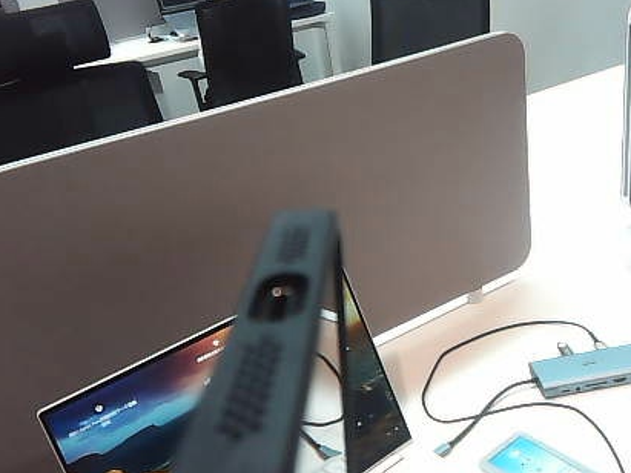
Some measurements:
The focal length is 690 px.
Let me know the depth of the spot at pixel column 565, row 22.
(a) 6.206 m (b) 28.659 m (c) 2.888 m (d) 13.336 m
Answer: c
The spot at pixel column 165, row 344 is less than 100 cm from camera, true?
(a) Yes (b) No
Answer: a
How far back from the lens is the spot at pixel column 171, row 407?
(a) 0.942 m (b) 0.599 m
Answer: b
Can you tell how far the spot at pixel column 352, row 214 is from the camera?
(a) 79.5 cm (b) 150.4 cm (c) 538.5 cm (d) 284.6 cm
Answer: a
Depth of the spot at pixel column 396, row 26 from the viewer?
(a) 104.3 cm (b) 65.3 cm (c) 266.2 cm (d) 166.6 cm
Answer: c
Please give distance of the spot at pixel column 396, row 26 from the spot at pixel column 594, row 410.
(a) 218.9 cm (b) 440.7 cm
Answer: a
